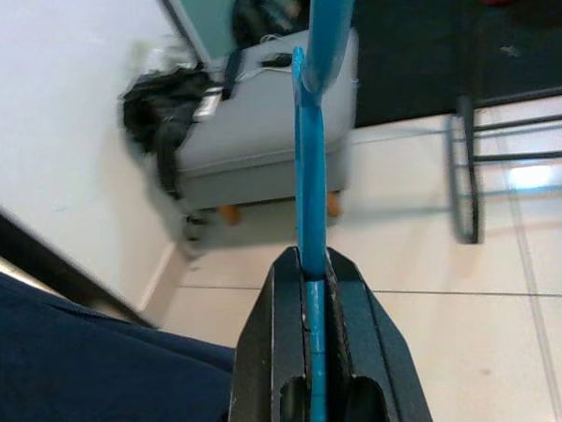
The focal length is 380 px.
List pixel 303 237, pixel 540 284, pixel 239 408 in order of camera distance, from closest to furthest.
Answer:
pixel 239 408 → pixel 303 237 → pixel 540 284

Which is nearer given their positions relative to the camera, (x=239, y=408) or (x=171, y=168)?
(x=239, y=408)

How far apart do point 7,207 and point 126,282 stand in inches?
12.76

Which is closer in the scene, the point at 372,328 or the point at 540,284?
the point at 372,328

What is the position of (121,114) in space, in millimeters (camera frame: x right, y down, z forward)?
(-388, -236, 920)

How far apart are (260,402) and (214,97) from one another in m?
1.014

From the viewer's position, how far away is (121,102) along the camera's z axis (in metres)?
0.917

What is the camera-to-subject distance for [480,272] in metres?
0.849

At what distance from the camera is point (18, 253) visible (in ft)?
2.598

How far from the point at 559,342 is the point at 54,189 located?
3.528ft

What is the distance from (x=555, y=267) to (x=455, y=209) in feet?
0.829

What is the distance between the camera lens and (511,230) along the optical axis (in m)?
0.884

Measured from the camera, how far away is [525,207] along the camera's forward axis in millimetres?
910

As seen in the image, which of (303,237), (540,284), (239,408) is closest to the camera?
(239,408)

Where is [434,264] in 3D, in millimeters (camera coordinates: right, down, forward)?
(360, 125, 897)

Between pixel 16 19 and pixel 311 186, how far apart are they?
3.177 feet

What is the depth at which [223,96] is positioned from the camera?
39.66 inches

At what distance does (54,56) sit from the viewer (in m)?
0.842

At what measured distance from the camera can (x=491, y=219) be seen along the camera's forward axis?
91.9 cm

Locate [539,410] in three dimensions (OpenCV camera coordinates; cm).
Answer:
(45.3, 34.9, 67.6)

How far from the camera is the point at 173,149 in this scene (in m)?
0.912

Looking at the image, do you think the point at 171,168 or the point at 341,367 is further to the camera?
the point at 171,168

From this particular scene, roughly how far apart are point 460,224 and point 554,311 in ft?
0.887
